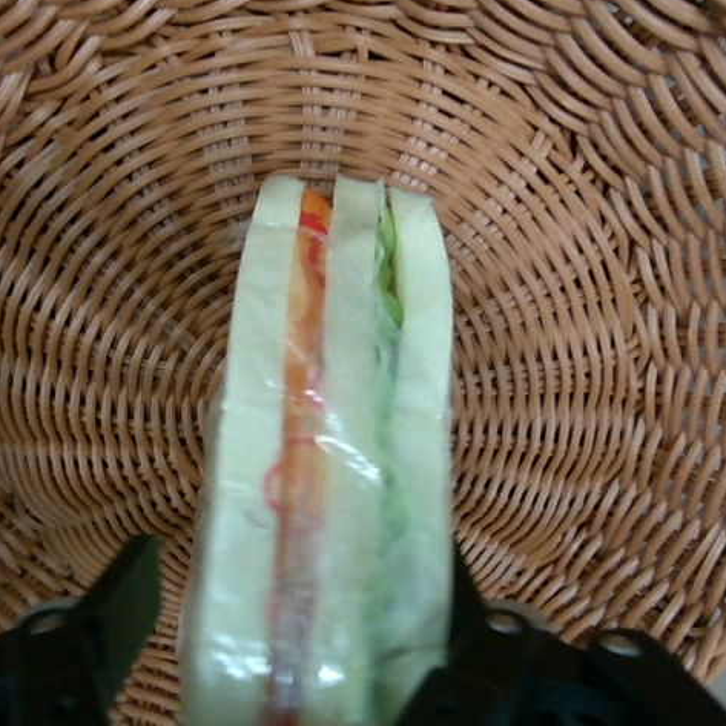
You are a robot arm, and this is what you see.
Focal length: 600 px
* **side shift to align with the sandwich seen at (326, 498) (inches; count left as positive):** -0.4
